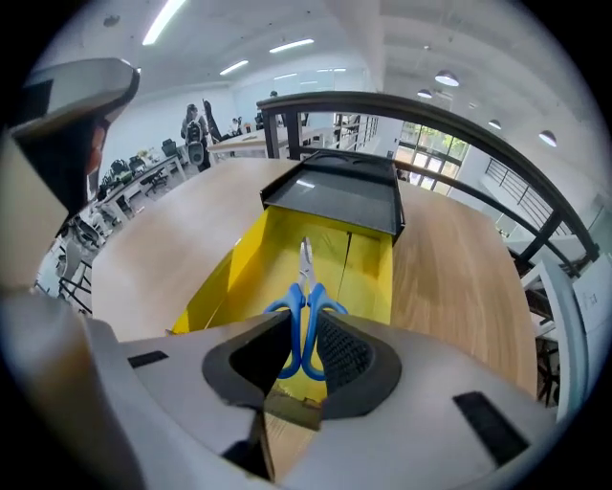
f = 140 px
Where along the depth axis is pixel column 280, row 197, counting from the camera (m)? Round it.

0.22 m

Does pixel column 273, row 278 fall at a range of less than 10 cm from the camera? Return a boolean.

False

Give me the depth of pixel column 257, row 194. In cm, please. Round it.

35 cm

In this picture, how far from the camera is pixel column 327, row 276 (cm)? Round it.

19 cm

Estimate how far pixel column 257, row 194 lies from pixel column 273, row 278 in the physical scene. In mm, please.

248 mm

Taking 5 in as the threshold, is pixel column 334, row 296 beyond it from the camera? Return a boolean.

True

